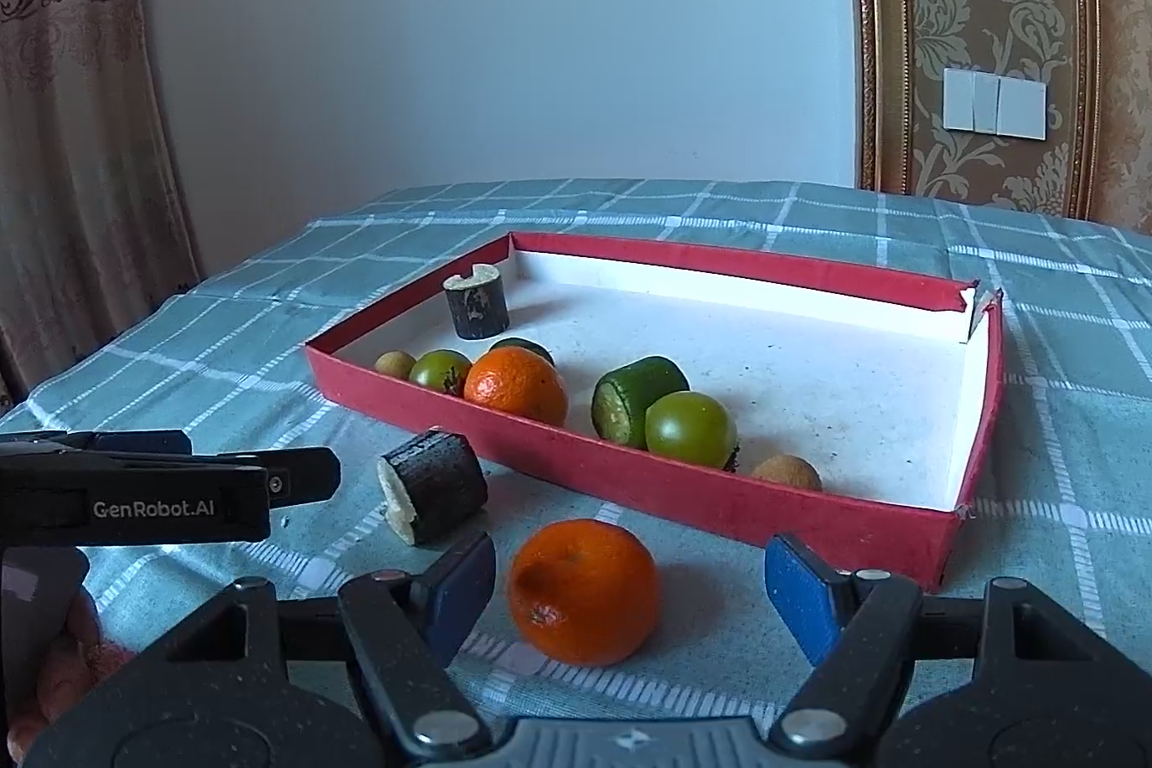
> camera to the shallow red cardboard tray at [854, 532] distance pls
18.2 cm
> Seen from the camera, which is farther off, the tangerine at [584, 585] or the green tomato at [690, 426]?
The green tomato
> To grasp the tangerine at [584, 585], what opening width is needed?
4.3 cm
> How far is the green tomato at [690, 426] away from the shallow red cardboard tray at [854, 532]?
7.1 cm
